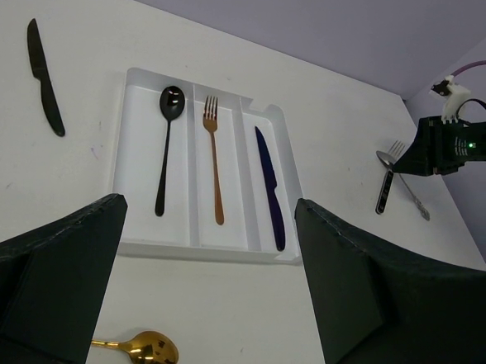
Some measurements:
Compared with the jaws, the black knife near (38, 64) is off to the left.
The side offset from the fingertips to the gold spoon near (150, 347) works out to 61mm to the left.
The copper fork near (211, 103) lies roughly 389mm from the fingertips.
The approach-axis offset between the TCP and the black knife near (38, 64) is 303mm.
